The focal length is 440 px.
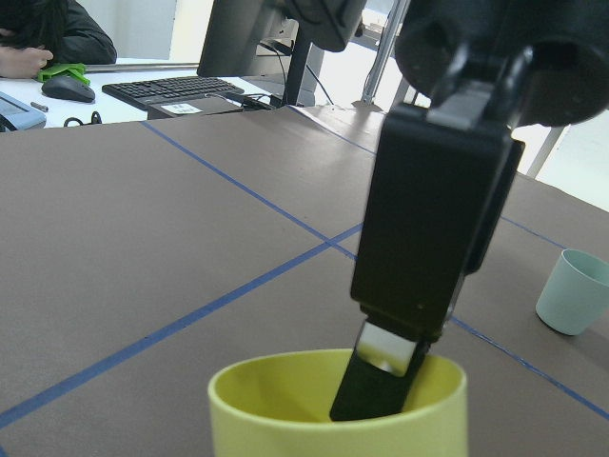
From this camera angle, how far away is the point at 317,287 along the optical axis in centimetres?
47.7

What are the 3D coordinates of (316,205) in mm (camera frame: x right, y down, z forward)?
(17, -37, 646)

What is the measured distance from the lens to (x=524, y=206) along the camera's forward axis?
909 mm

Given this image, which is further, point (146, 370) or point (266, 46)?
point (266, 46)

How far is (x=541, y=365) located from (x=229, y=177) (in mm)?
459

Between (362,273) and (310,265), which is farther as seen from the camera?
(310,265)

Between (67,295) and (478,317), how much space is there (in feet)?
1.410

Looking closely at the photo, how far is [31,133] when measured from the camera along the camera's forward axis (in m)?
0.588

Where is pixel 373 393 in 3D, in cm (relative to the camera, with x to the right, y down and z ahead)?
(2.5, 5.9, 15.9)

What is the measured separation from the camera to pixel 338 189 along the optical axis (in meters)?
0.717

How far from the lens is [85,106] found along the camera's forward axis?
959mm

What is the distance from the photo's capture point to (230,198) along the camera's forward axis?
0.592 metres

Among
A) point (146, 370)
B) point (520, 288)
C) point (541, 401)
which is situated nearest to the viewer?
point (146, 370)

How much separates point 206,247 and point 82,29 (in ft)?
3.300

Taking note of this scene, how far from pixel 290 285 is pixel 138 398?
19.7cm

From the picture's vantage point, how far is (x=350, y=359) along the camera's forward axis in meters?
0.161

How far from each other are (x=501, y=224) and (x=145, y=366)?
66.4cm

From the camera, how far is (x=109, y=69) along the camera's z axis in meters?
1.201

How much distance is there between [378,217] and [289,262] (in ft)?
1.182

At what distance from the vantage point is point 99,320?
35.8cm

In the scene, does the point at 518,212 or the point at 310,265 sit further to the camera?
the point at 518,212

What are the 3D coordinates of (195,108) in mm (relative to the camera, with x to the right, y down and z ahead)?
(-237, -266, 961)

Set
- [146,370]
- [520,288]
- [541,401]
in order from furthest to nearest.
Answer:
[520,288]
[541,401]
[146,370]
